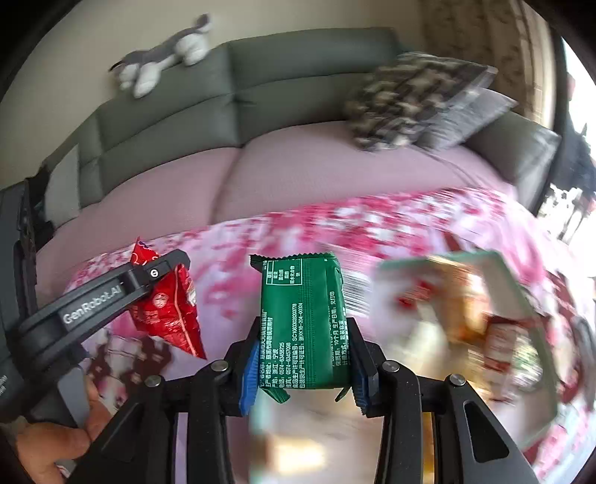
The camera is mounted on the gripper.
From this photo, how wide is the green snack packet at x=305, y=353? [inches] 1.5 in
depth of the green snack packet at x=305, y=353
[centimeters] 9.4 cm
